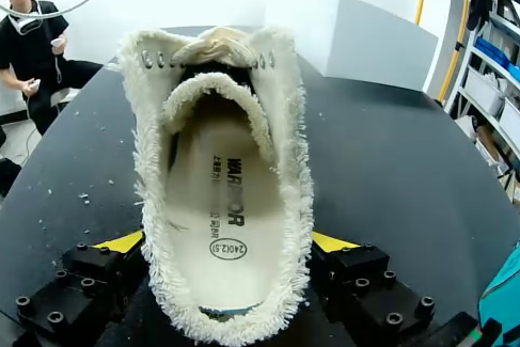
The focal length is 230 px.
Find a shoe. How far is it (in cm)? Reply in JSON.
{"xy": [218, 147], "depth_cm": 13.6}
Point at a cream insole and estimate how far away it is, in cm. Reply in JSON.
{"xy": [224, 195], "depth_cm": 12.0}
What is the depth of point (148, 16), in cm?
123.3
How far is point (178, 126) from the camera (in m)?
0.126
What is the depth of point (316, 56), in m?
0.336
